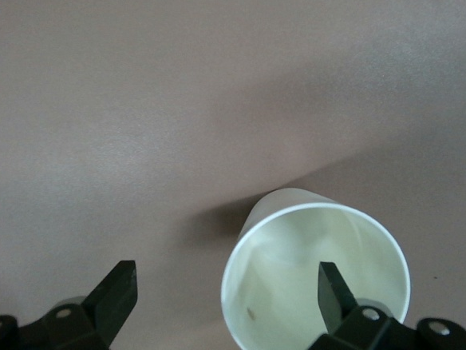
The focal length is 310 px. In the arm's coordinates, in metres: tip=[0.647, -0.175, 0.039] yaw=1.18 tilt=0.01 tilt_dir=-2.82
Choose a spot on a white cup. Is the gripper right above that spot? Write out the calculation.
White cup: at (296, 229)
Spot straight below the gripper: (227, 278)
Offset right in the image ≈ 0.044 m
Offset up in the image ≈ 0.013 m
Image right, in the arm's axes = (cos(yaw), sin(yaw)) = (cos(1.18), sin(1.18)) = (0.381, 0.925)
Image up, in the arm's axes = (-sin(yaw), cos(yaw)) = (-0.925, 0.381)
Move = offset right × image right + offset up × image up = 0.044 × (0.381, 0.925) + 0.013 × (-0.925, 0.381) = (0.005, 0.046) m
Goal = tip + move = (0.647, -0.175) + (0.005, 0.046) = (0.652, -0.129) m
Distance to move = √(0.005² + 0.046²) = 0.046 m
Lined up (within 0.02 m)? 0.046 ≥ 0.02, so no
